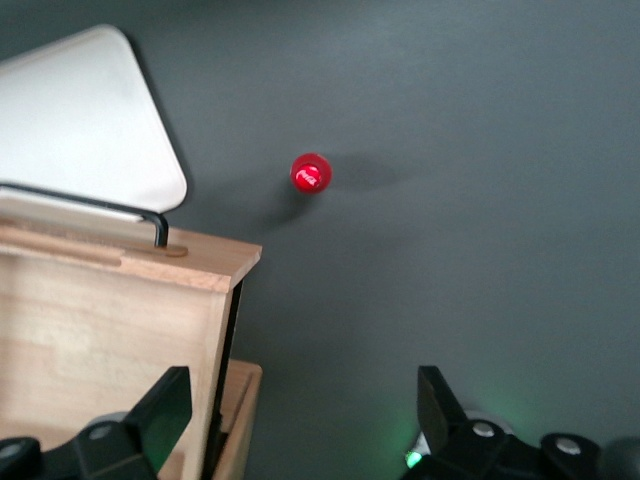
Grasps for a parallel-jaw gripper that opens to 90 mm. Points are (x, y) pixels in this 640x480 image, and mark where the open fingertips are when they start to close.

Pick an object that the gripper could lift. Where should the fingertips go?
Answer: [[293, 152], [331, 194]]

